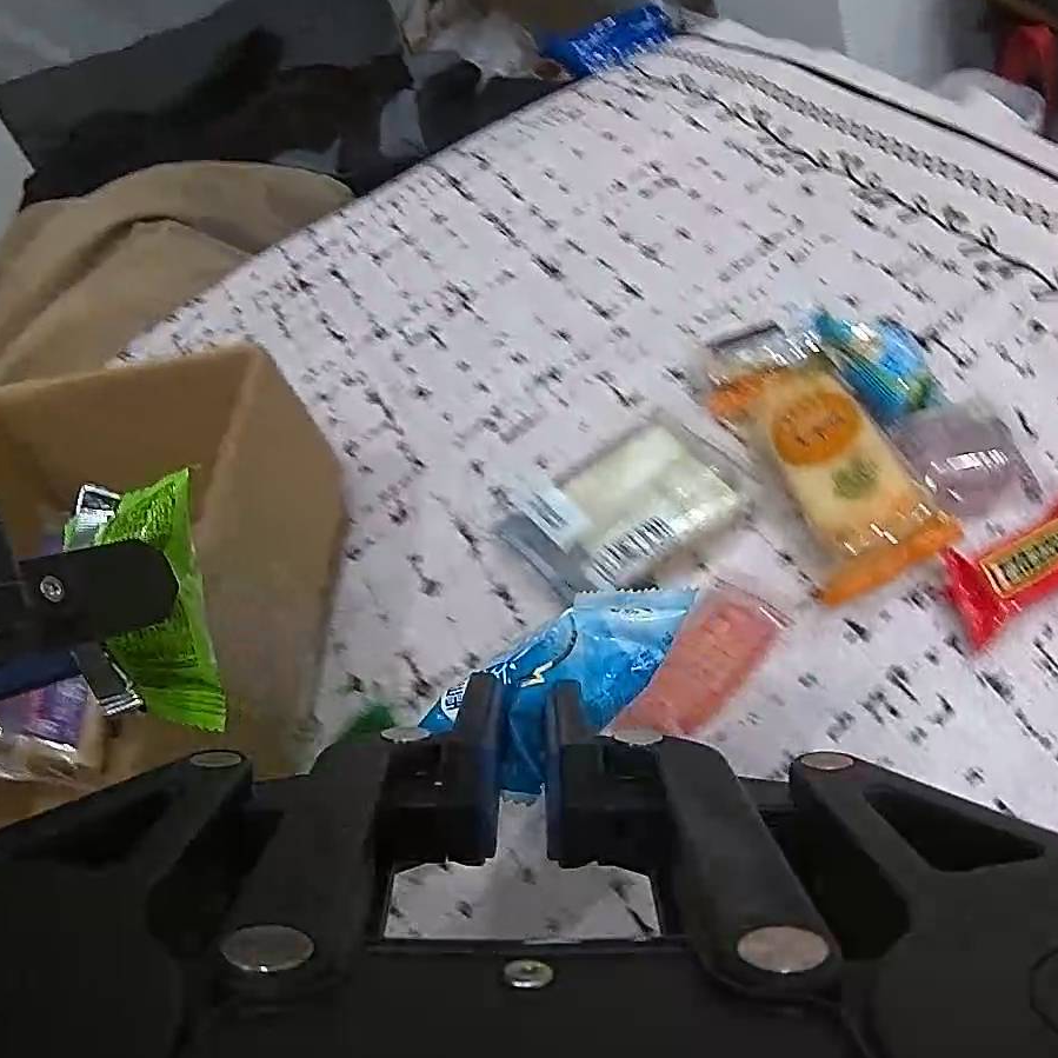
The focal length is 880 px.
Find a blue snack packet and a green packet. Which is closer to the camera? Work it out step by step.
Blue snack packet: at (610, 640), depth ≈ 13.6 cm
Green packet: at (165, 656), depth ≈ 17.4 cm
Depths: 13.6 < 17.4
Closer: blue snack packet
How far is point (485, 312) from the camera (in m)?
0.426
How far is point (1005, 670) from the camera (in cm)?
23.9
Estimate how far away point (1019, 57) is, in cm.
66.9
